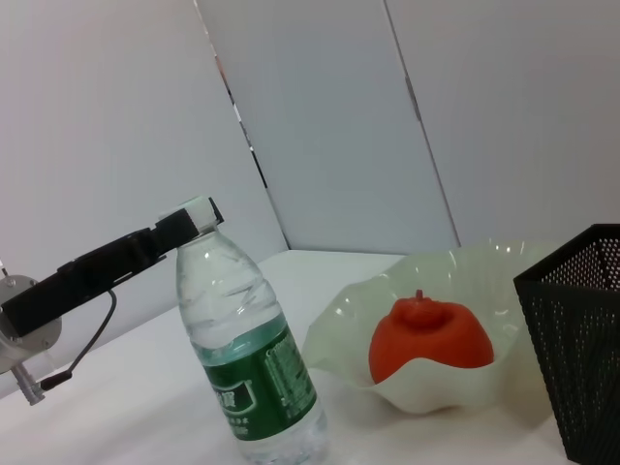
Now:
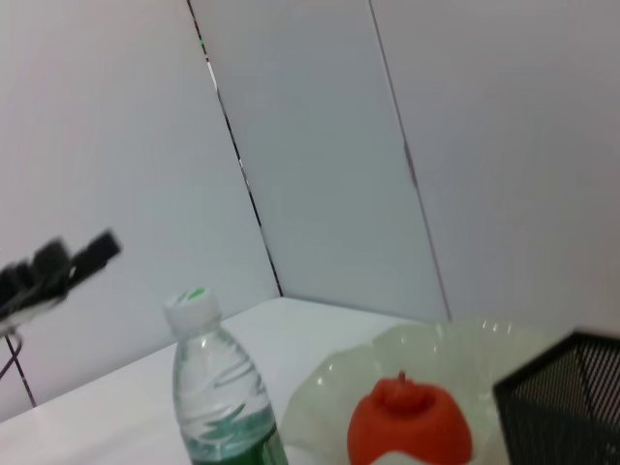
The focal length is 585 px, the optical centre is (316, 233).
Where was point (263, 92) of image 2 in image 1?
[258, 40]
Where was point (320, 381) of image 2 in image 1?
[338, 310]
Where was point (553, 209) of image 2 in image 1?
[561, 126]
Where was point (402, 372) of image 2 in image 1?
[419, 290]
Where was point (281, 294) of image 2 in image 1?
[289, 248]
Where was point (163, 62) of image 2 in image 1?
[154, 18]
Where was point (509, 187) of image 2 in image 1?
[515, 108]
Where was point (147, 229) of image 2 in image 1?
[152, 188]
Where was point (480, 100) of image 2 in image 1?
[481, 20]
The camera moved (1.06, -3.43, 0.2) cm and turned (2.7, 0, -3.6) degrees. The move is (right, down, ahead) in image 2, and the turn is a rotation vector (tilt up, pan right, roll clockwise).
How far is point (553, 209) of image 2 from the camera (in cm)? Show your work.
Same point in image 1: (561, 126)
Lens distortion: small
With the camera's turn undone = (561, 126) rotated by (-2.7, 0, 3.6) degrees = (565, 170)
Disparity in y = 170 − 209 = -39 px
Pixels from centre = 170 − 233 = -63 px
Depth = (focal length × move down − pixels from centre × move ahead) ÷ disparity = (585 × (-3.43) − (-63) × 0.2) ÷ (-39) = (-2006.55 − (-12.6)) ÷ (-39) = -1993.95 ÷ (-39) = 51.1 cm
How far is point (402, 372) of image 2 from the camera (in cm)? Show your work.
Same point in image 1: (419, 290)
Lens distortion: small
With the camera's turn undone = (419, 290) rotated by (-2.7, 0, 3.6) degrees = (415, 324)
Disparity in y = 324 − 372 = -48 px
Pixels from centre = 324 − 233 = 91 px
Depth = (focal length × move down − pixels from centre × move ahead) ÷ disparity = (585 × (-3.43) − 91 × 0.2) ÷ (-48) = (-2006.55 − 18.2) ÷ (-48) = -2024.75 ÷ (-48) = 42.2 cm
